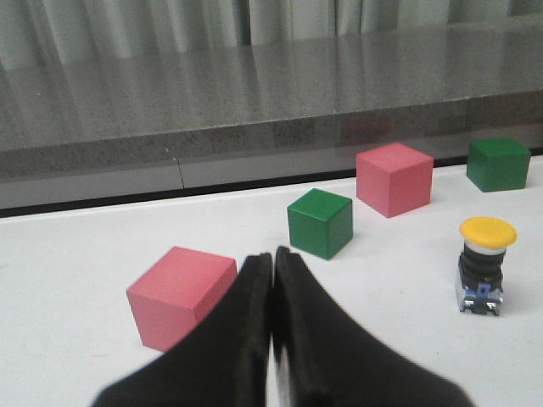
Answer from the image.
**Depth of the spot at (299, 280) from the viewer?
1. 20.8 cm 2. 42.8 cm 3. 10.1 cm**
3. 10.1 cm

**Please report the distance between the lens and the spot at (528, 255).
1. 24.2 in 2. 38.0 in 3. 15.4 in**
3. 15.4 in

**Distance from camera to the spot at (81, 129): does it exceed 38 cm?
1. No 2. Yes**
2. Yes

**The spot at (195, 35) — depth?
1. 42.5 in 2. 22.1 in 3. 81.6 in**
1. 42.5 in

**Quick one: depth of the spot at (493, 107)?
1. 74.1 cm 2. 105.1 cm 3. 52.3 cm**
3. 52.3 cm

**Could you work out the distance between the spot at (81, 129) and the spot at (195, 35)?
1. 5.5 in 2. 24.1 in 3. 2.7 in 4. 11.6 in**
2. 24.1 in

